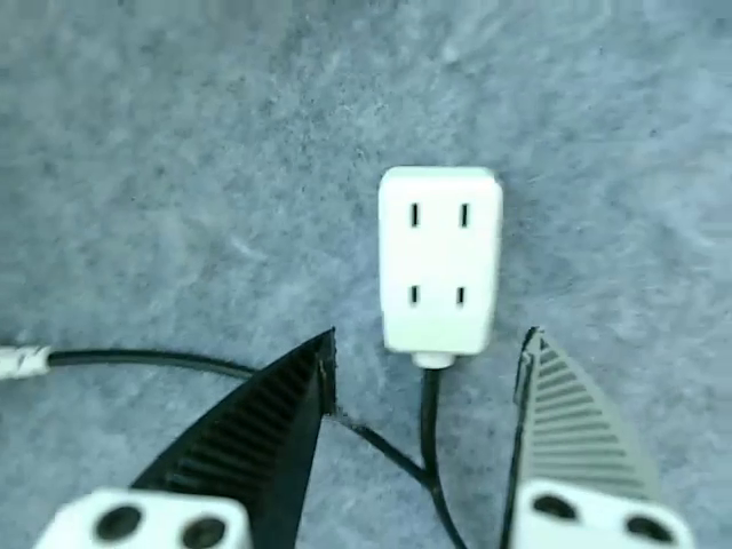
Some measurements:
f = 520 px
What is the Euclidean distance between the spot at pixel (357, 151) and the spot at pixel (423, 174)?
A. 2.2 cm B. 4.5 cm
A
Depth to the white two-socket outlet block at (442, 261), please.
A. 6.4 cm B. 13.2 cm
B
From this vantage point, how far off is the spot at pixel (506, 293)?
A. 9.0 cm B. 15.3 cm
B
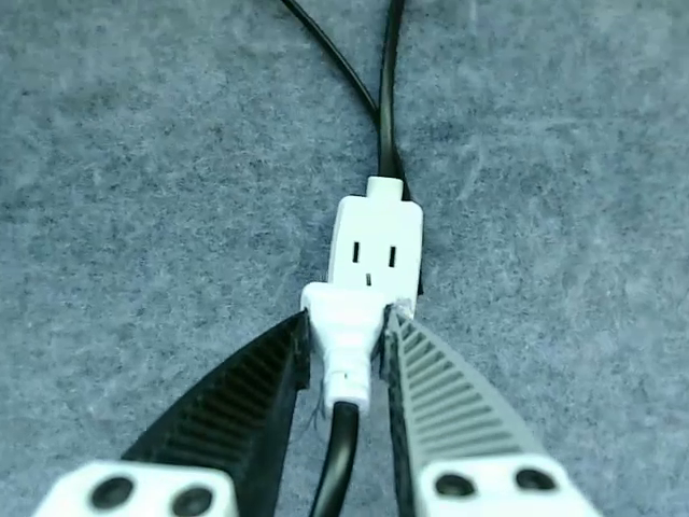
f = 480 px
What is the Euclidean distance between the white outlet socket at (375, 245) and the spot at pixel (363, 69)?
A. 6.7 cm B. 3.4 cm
A
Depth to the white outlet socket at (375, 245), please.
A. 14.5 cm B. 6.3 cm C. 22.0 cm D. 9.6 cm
A
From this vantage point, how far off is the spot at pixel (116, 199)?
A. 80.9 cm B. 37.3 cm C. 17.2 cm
C
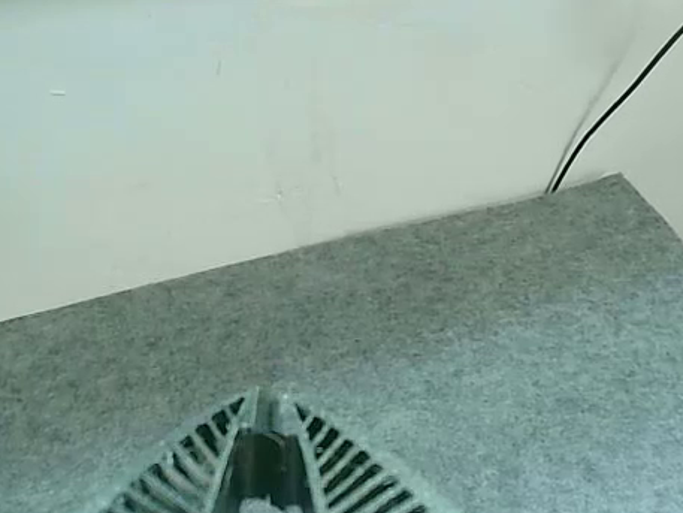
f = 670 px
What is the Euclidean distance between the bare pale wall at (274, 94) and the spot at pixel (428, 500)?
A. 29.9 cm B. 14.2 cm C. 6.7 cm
A
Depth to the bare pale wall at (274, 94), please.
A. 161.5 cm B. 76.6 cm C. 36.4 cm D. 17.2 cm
C
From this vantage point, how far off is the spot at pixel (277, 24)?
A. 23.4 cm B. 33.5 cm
B
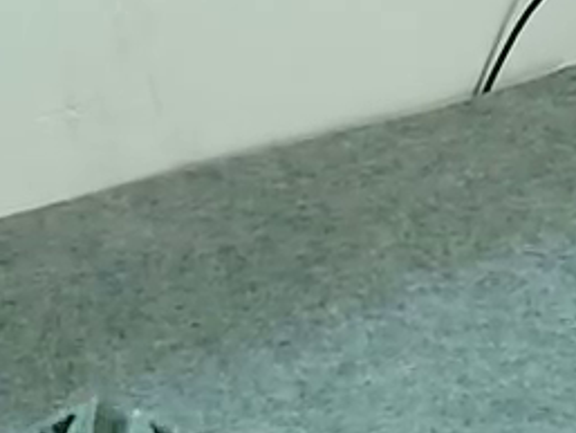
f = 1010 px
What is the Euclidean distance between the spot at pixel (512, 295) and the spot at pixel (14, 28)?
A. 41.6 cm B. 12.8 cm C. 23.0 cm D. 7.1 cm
C
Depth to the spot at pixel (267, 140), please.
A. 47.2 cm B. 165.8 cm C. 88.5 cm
A
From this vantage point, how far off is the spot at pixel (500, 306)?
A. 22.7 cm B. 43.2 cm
B
